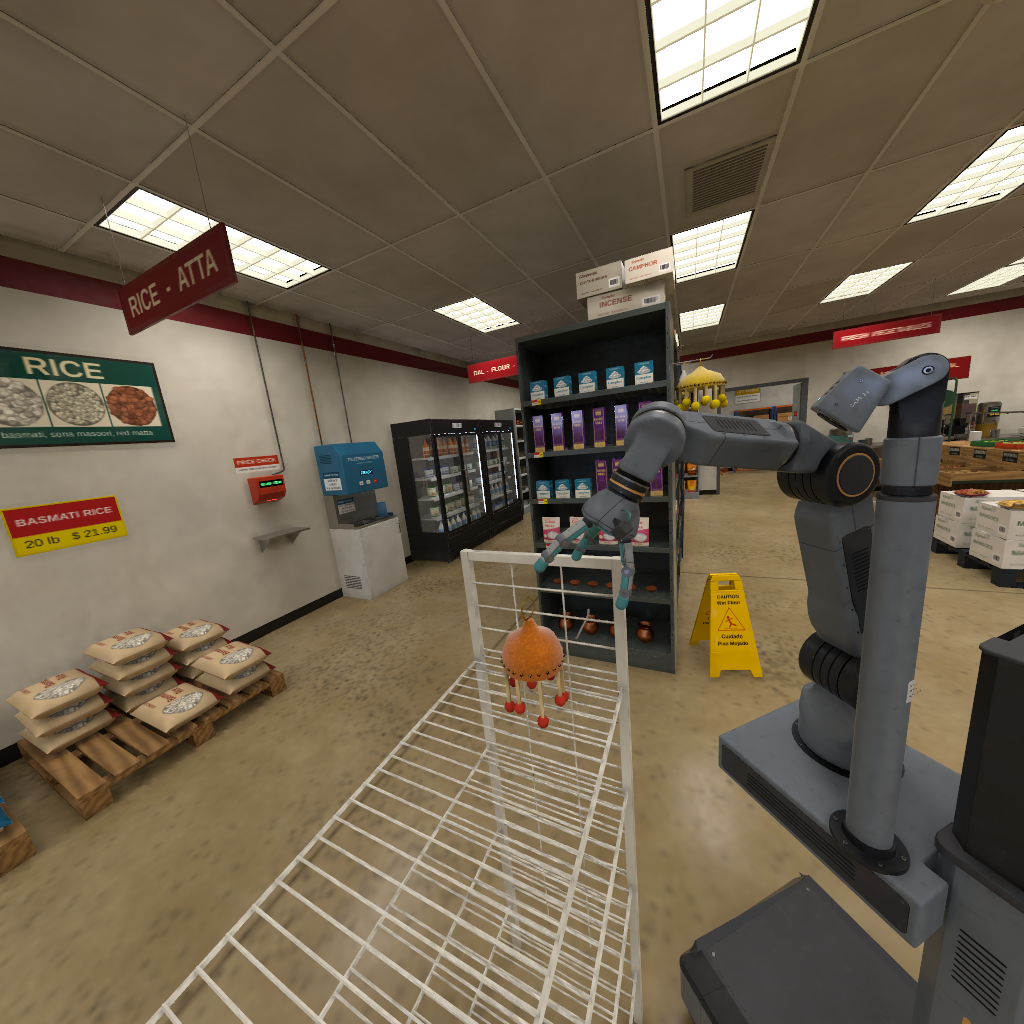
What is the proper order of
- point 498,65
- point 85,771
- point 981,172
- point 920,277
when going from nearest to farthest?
point 498,65 → point 85,771 → point 981,172 → point 920,277

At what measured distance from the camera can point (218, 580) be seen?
10.332 ft

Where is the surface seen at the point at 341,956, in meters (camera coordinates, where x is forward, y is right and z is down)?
(1.187, -0.559, 1.458)

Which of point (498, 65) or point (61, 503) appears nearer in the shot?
point (498, 65)

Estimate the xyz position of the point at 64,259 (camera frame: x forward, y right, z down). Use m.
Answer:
(2.381, -2.944, -1.661)

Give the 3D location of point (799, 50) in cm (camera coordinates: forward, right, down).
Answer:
(154.6, 122.8, -197.2)

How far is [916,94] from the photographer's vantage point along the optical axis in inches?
72.30

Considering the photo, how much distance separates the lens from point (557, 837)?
58.01 inches

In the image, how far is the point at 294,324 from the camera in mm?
3766

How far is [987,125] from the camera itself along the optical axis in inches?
82.66

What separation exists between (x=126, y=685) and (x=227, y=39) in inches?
128.93

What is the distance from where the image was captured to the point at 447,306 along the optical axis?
3.97 m

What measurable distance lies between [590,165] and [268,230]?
2080 millimetres

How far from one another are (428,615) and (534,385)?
94.29 inches

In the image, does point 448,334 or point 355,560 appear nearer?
point 355,560

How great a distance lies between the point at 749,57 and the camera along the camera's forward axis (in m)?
1.58

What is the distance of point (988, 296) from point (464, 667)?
9.53 meters

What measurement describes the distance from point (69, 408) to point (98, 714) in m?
1.96

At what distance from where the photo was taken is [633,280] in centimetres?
197.0

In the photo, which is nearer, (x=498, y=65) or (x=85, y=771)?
(x=498, y=65)

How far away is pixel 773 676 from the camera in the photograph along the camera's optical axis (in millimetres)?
2252

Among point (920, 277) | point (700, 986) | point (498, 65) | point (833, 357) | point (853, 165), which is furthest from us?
point (833, 357)

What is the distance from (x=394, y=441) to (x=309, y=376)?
1308 millimetres
